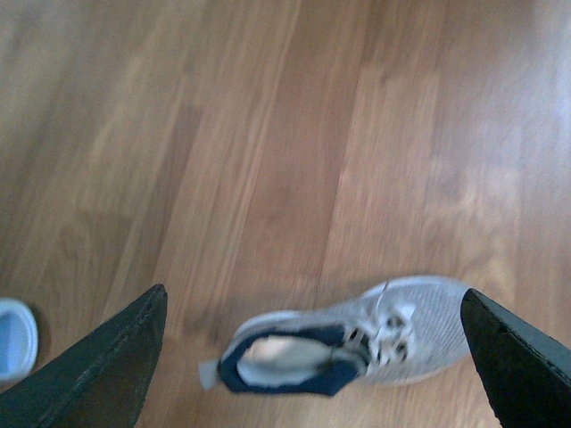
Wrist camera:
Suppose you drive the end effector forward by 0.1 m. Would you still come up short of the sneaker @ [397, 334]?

yes

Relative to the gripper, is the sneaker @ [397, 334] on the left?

no

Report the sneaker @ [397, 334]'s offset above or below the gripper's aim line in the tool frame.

down: 0.202 m

